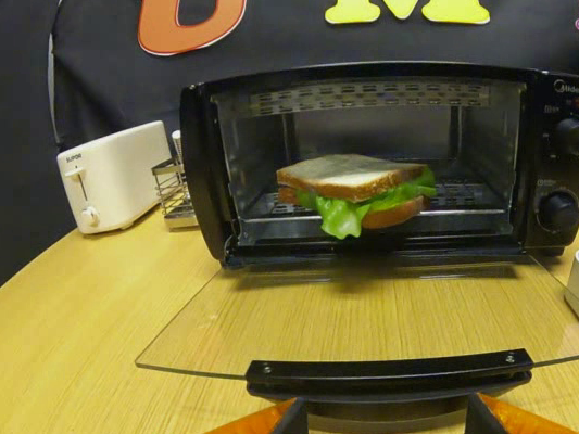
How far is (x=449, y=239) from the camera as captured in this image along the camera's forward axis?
252mm

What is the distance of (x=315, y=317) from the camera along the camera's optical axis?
0.244 m

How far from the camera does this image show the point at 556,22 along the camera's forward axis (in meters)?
0.455

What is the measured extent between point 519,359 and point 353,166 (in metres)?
0.210

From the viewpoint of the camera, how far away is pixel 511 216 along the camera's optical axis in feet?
0.783

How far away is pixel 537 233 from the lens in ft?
0.747

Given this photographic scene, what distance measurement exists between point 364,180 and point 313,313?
11.7cm

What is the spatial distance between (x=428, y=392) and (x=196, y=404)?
139 mm

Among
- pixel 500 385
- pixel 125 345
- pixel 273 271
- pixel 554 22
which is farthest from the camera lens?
pixel 554 22

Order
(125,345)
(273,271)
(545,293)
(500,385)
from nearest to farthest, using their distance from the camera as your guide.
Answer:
1. (500,385)
2. (545,293)
3. (125,345)
4. (273,271)

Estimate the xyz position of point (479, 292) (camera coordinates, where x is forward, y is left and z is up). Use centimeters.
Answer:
(22.9, -14.3, -6.5)

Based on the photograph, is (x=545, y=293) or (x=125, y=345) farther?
(x=125, y=345)

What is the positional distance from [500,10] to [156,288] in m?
0.791

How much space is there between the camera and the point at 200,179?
0.284 m

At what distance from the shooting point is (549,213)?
0.697 feet

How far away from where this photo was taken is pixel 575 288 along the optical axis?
173mm

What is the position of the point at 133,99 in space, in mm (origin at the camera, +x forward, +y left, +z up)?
(703, 379, 308)

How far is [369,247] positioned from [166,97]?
2.090 feet

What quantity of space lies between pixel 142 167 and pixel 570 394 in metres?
0.610

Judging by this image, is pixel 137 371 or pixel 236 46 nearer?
pixel 137 371

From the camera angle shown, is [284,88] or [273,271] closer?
[284,88]

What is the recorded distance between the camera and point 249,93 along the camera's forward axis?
0.244m

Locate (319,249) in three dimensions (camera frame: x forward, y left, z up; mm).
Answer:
(283, -25, -30)
